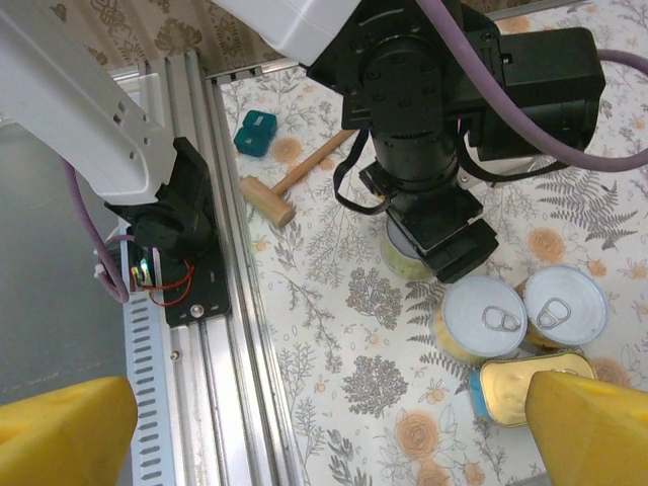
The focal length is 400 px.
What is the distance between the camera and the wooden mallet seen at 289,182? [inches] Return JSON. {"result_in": 18.9}
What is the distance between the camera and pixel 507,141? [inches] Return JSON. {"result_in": 8.9}
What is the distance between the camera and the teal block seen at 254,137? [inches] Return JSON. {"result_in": 19.6}
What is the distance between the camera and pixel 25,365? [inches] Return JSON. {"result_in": 16.6}
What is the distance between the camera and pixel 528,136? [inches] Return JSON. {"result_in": 7.3}
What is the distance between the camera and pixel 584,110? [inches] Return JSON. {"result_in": 8.2}
